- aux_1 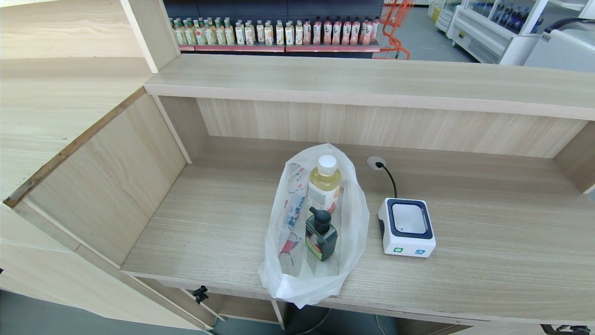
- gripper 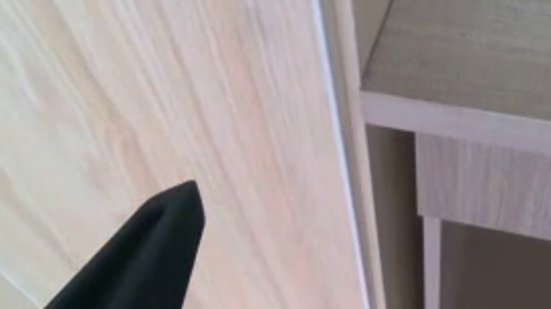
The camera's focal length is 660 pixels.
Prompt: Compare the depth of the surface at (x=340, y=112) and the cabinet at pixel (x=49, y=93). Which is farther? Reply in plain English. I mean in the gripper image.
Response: The cabinet at pixel (x=49, y=93) is further.

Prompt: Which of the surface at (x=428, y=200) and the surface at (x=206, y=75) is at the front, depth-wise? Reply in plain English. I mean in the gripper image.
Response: It's the surface at (x=206, y=75).

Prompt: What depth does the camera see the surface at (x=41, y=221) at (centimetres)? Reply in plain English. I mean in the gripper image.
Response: It's about 66.1cm away.

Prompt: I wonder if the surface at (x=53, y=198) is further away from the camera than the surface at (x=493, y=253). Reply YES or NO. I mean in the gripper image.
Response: NO

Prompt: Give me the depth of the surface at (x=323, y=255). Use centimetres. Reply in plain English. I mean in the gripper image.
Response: Somewhere near 54.0cm.

